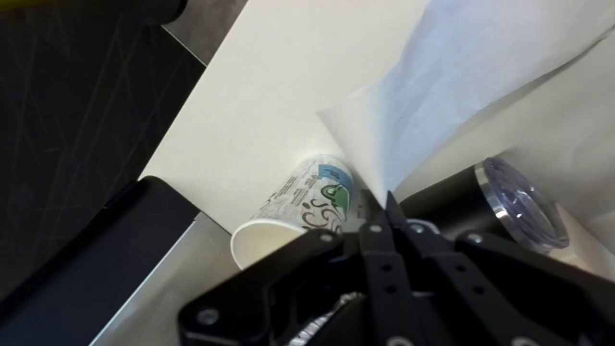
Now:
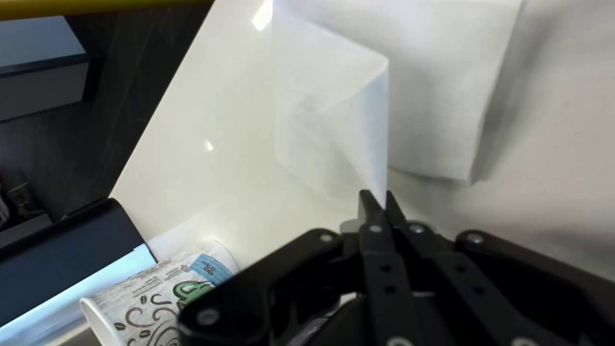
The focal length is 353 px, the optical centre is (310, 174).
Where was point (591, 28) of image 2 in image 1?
out of view
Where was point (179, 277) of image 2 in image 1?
[318, 184]
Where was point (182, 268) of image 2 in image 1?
[314, 177]
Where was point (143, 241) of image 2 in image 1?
[199, 210]
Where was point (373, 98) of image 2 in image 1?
out of view
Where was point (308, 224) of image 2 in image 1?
[460, 69]
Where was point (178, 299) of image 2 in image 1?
[330, 200]
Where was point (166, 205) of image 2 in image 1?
[242, 144]
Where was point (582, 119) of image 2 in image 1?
out of view
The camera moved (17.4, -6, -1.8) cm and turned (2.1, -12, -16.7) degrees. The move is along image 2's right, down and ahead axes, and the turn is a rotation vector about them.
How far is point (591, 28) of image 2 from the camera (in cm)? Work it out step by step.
In image 1: out of view, so can't triangulate
Estimated depth ≈ 11.0 cm
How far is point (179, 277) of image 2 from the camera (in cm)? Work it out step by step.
In image 1: (318, 184)
Lens distortion: small
With the camera's turn undone = (318, 184) rotated by (-2.1, 12, 16.7) degrees = (387, 210)
Disparity in x = 387 − 179 = 208 px
Pixels from centre = 387 − 310 = 77 px
Depth = (focal length × move right − pixels from centre × move ahead) ÷ disparity = (353 × 17.4 − 77 × (-1.8)) ÷ 208 = (6142.2 − (-138.6)) ÷ 208 = 6280.8 ÷ 208 = 30.2 cm
